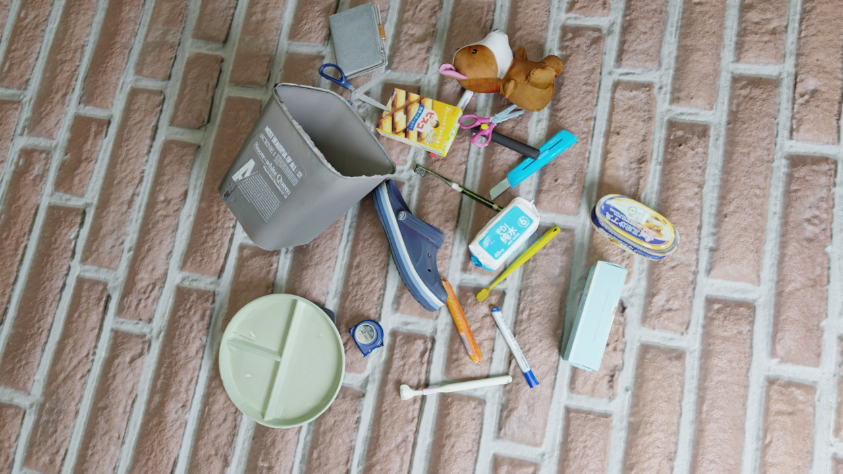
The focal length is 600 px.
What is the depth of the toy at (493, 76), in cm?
106.3
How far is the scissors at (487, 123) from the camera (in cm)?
108.3
